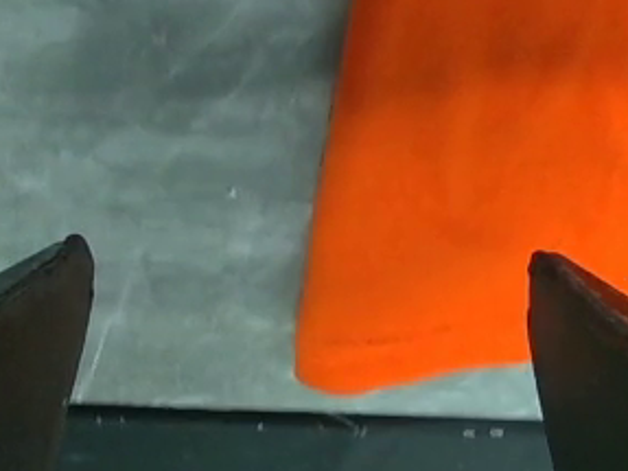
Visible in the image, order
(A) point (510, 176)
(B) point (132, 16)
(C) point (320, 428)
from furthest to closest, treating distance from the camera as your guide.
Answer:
(C) point (320, 428) > (A) point (510, 176) > (B) point (132, 16)

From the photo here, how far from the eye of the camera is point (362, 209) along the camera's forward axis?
0.676ft

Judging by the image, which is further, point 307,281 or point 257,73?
point 307,281

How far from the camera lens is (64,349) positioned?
139 millimetres

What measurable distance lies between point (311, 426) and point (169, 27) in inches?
5.78

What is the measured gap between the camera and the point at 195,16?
0.166 m

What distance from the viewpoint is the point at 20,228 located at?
0.640 ft

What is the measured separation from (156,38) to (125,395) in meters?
0.115

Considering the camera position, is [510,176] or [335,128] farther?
[510,176]

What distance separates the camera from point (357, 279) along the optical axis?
223 mm

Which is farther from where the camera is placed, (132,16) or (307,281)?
(307,281)

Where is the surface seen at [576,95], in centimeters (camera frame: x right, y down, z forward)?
(6.1, -3.3, 19.6)

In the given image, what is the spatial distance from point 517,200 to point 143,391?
115 mm

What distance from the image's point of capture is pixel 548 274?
136 millimetres

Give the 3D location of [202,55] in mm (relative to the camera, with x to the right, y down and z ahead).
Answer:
(-23, -37, 172)

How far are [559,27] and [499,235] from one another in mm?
60

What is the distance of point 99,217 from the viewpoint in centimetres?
19.8

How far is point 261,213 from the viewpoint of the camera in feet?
0.676

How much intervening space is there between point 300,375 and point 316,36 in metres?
0.109

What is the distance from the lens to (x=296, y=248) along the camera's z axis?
0.711ft

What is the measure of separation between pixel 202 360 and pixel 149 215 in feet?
0.185

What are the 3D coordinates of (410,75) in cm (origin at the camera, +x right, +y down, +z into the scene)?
(2.1, -3.4, 18.1)

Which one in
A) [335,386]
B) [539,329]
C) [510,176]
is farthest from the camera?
[335,386]
